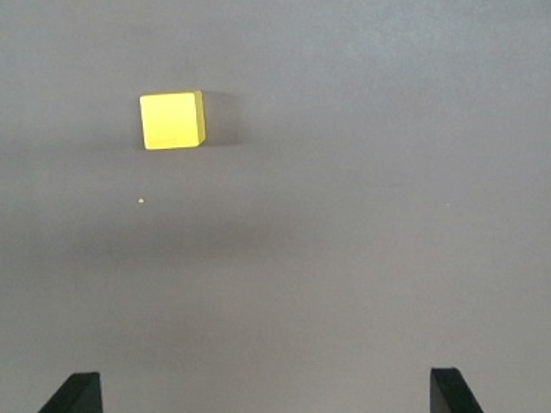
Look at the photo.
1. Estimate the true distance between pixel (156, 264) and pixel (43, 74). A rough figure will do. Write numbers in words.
twenty-two centimetres
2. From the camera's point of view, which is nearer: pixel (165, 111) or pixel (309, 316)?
pixel (165, 111)
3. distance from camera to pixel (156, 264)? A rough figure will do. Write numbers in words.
sixty centimetres
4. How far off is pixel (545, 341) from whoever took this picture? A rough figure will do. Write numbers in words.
fifty-nine centimetres
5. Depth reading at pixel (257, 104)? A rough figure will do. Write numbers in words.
fifty-five centimetres
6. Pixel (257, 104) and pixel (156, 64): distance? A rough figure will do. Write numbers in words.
eleven centimetres
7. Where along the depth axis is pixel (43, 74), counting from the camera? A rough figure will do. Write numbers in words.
fifty-six centimetres
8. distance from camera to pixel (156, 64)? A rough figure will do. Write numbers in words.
fifty-five centimetres
